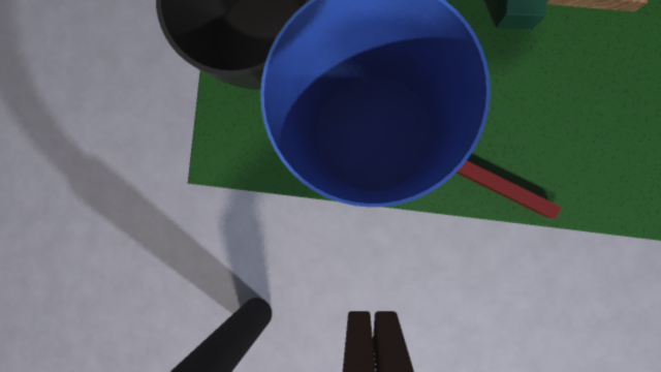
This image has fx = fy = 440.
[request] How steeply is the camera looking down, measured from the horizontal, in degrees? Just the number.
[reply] 84
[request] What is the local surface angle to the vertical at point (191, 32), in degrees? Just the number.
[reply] 6
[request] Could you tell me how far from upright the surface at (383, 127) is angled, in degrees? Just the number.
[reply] 90
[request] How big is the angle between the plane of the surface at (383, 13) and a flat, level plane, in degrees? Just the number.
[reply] 89
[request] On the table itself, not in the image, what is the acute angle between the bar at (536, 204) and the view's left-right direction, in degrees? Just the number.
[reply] 27
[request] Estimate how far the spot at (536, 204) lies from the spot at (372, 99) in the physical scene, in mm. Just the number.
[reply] 184
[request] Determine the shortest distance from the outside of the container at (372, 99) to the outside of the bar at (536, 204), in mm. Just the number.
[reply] 24
